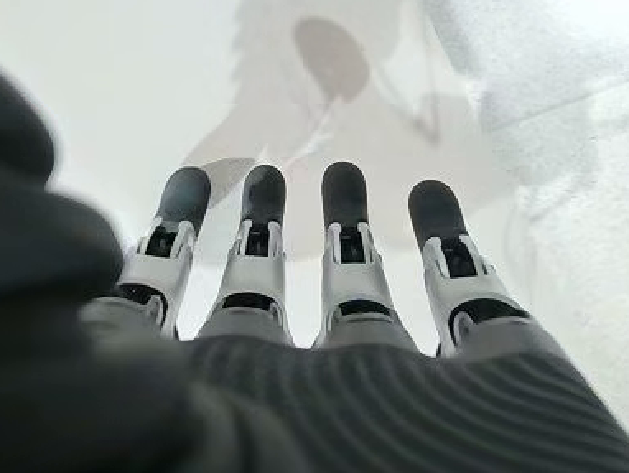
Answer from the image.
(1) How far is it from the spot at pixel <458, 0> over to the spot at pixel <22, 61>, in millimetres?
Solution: Roughly 530 millimetres.
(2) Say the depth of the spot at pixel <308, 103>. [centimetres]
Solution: 22.7 centimetres, roughly.
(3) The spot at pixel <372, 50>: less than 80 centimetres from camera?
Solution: Yes.
